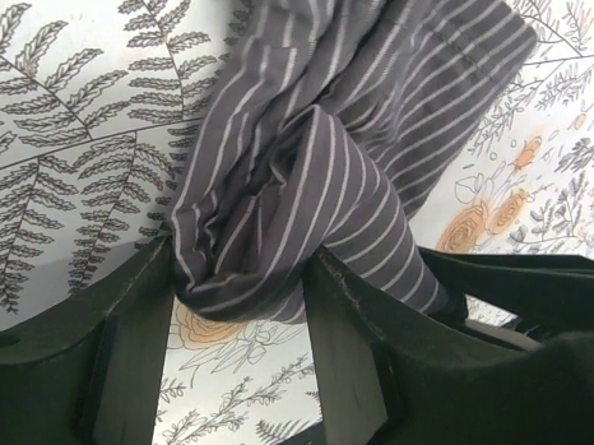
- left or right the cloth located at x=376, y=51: right
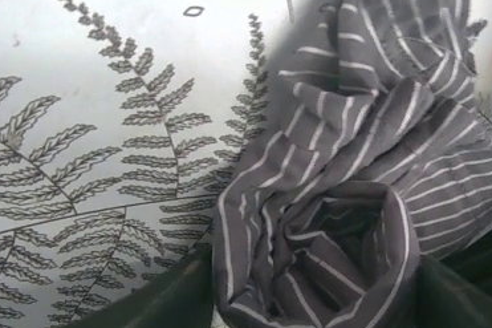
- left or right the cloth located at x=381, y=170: right
